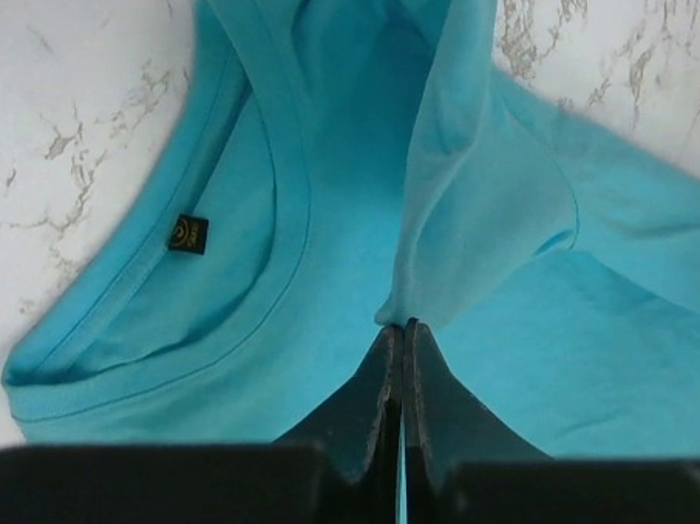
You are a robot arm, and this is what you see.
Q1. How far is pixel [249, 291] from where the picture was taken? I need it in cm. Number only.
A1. 30.4

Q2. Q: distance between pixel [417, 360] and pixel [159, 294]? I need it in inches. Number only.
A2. 7.7

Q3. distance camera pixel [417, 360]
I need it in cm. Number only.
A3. 11.4

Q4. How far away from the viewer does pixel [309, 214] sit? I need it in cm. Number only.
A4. 30.4

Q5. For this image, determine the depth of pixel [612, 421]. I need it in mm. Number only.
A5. 458

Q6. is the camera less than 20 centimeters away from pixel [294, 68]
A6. no

